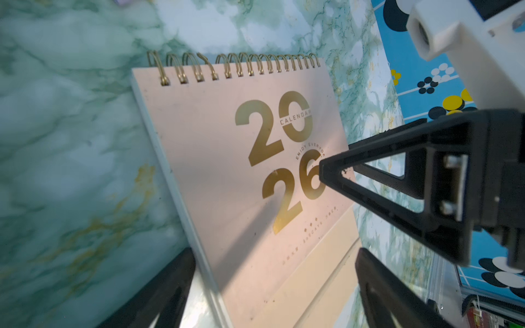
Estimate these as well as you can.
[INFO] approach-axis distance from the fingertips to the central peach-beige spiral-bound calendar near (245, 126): 4.8 centimeters.
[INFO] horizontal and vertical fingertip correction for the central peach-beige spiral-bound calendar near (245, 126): Left by 1.6 centimeters, up by 5.0 centimeters.
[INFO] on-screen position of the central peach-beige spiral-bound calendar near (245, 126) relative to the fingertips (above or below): Above.
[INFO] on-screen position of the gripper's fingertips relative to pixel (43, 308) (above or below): Above.
